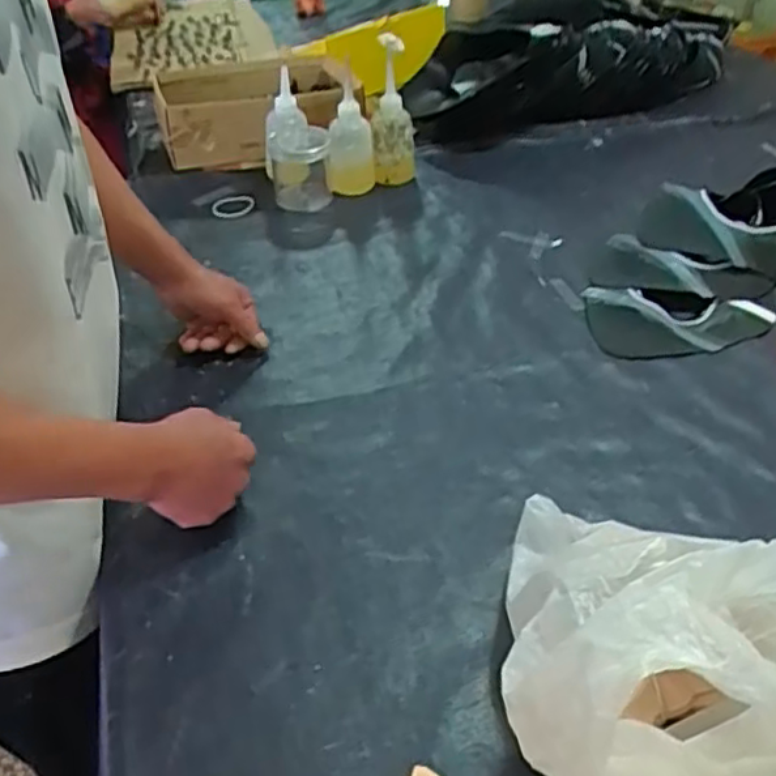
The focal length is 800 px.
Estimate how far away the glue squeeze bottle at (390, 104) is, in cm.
109.4
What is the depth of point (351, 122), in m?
1.069
